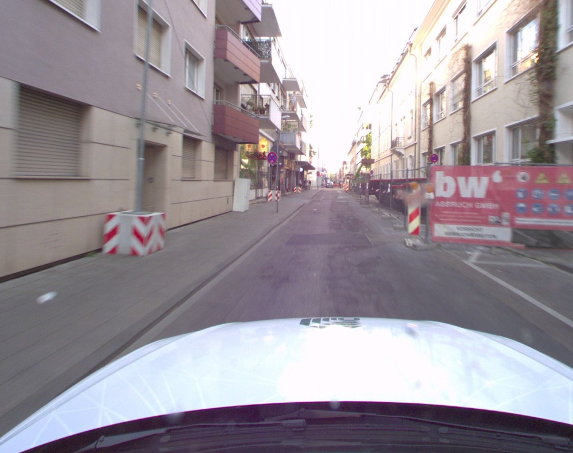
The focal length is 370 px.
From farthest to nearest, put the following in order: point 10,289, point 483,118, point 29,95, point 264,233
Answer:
point 483,118 > point 264,233 > point 29,95 > point 10,289

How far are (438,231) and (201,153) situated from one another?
8223 mm

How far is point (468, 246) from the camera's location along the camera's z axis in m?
8.14

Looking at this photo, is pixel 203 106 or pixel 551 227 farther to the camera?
pixel 203 106

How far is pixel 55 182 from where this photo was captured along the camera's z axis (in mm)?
6329

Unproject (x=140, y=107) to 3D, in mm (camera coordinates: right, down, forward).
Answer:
(-3357, -2751, 8662)

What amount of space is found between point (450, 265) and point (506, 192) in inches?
91.3

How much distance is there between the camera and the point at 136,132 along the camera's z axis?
24.8 ft

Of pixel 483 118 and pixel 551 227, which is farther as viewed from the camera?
pixel 483 118

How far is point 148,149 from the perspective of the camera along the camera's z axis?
391 inches

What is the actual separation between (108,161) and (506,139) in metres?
14.3

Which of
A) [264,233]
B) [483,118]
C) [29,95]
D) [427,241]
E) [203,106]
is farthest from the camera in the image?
[483,118]

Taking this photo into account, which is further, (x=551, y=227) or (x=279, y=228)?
(x=279, y=228)

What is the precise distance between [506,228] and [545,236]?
2.51 ft

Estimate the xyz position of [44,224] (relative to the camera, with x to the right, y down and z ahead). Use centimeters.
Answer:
(-372, -8, 621)

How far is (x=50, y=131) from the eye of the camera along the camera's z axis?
6432mm

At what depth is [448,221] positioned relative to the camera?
822cm

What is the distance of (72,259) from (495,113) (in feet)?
52.4

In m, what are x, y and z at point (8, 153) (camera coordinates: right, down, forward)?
(-3.79, -1.03, 5.43)

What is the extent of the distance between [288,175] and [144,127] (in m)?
32.8

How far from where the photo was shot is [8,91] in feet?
17.4

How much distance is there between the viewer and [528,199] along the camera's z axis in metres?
7.46

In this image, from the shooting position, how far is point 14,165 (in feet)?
18.2
